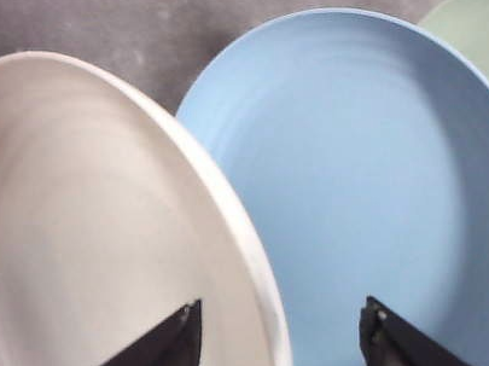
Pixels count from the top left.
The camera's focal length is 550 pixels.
**How far is the blue plate @ 371,193 in front of your fingers, counting only the direction they point? A rough figure will do.**
0.14 meters

**To grab the blue plate @ 371,193, do I steer left or right?**
Right

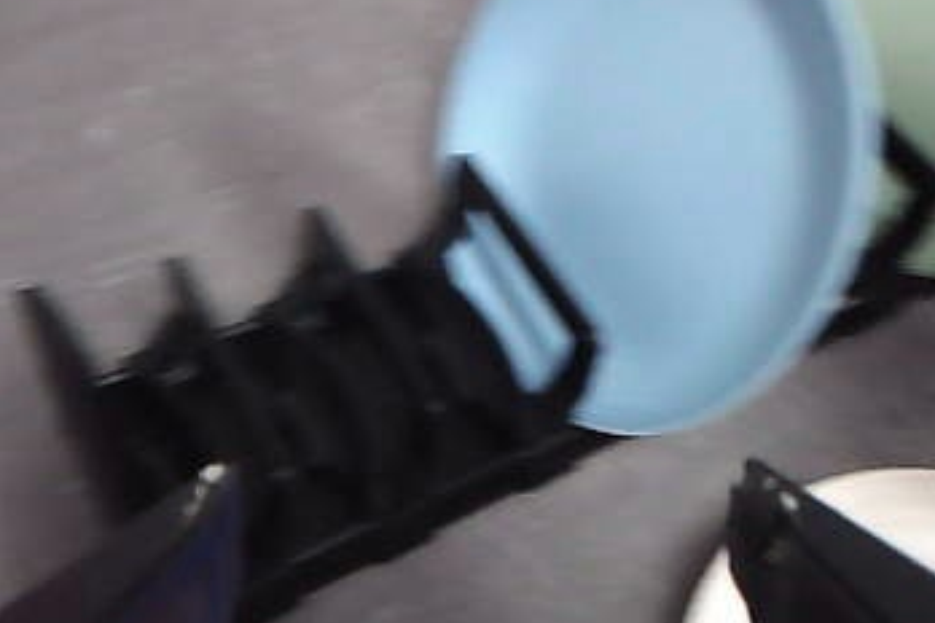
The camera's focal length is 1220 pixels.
**How far is the rack @ 337,422 in front of your fingers, counting only the direction they point? A rough figure will do.**
0.30 meters

**To grab the rack @ 337,422, do I steer left or right?**
Left

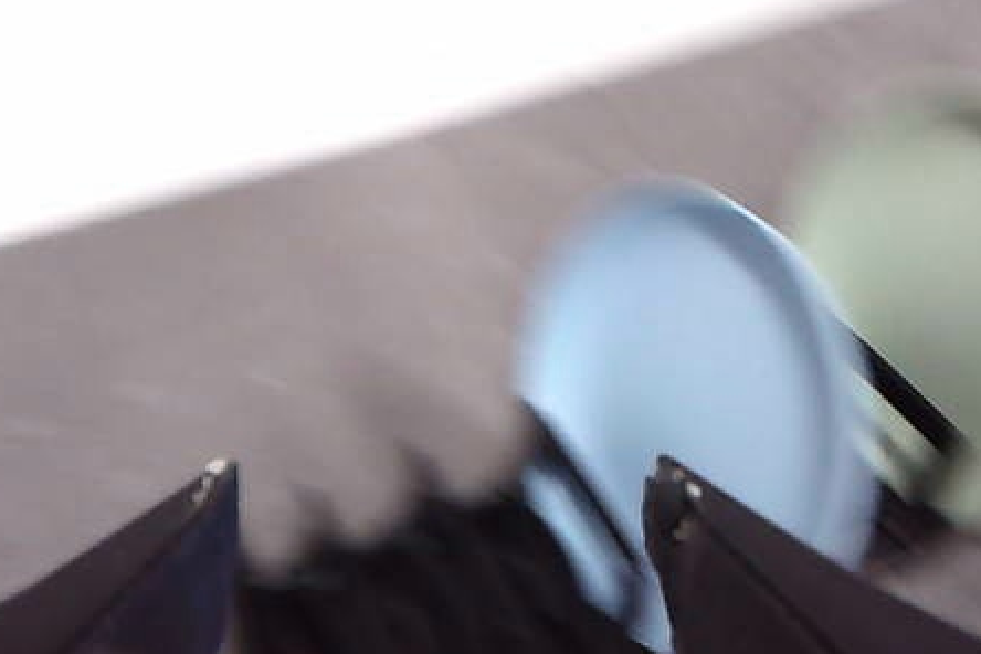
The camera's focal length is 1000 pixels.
**How far is the rack @ 409,644 in front of your fingers, counting only the direction they point? A rough figure will do.**
0.27 meters

**To grab the rack @ 409,644, do I steer left or right?**
Left

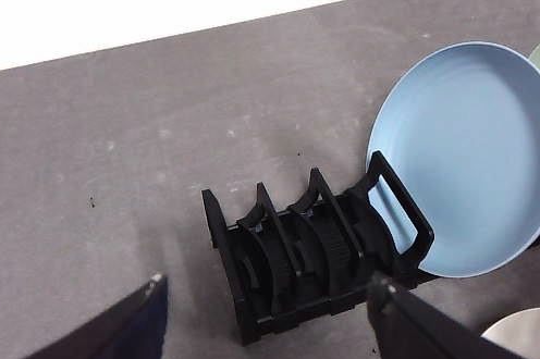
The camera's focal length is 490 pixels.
**How far is the blue plate @ 468,158 in front of your fingers, counting only the direction they point? A rough figure will do.**
0.31 meters

**To grab the blue plate @ 468,158, do I steer left or right?**
Right

